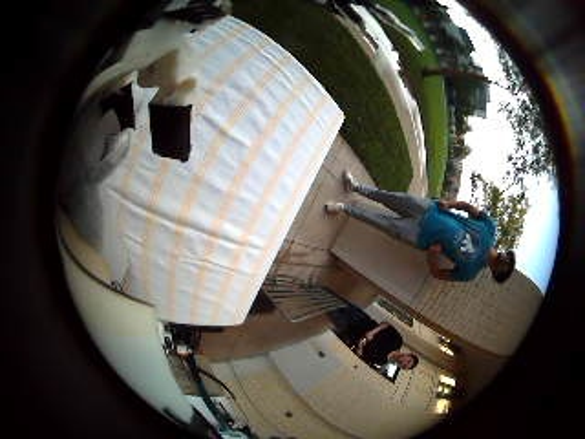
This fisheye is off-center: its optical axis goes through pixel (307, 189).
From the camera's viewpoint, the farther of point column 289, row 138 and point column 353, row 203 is point column 353, row 203.
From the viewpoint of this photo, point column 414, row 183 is 3.264 meters away.
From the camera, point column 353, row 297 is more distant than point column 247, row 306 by 2.732 meters.
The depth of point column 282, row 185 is 0.292 meters.
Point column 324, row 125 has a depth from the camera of 0.310 meters.
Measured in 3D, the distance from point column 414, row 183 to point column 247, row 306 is 4.458 meters.
